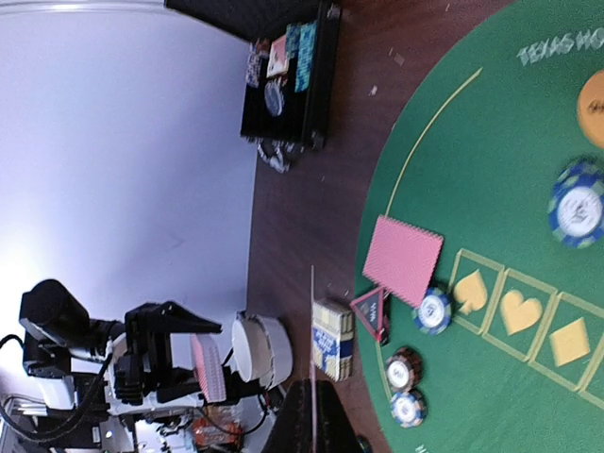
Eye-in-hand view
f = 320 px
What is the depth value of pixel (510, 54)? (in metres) ~0.181 metres
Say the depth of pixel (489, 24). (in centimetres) ~19.0 centimetres
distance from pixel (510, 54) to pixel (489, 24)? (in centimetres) ~3.5 centimetres
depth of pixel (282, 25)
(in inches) ~17.8 inches
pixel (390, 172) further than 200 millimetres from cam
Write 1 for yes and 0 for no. 1
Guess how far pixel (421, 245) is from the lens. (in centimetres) ~26.8 centimetres
